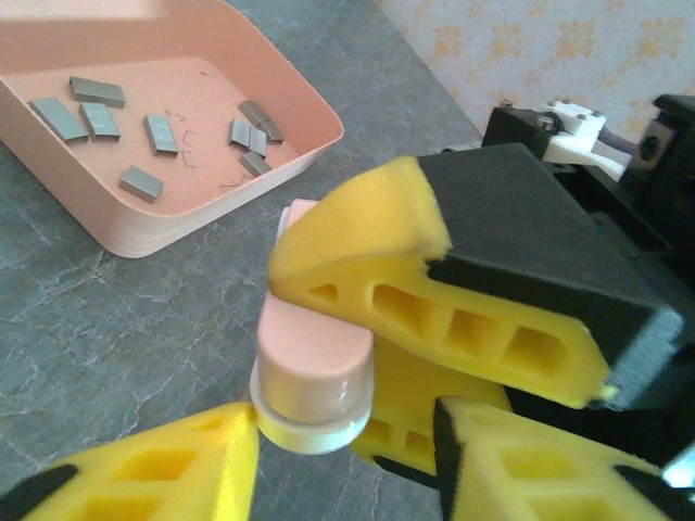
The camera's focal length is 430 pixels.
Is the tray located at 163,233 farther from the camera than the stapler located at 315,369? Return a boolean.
True
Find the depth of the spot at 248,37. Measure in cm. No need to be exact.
Roughly 30 cm.
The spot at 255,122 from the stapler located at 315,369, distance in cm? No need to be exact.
Roughly 27 cm.
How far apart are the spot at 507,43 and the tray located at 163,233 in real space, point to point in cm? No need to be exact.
Roughly 63 cm.
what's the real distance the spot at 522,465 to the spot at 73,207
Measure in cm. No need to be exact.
Roughly 20 cm.
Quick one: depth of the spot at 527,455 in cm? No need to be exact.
Roughly 7 cm.
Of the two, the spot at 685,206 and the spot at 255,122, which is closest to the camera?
The spot at 685,206.
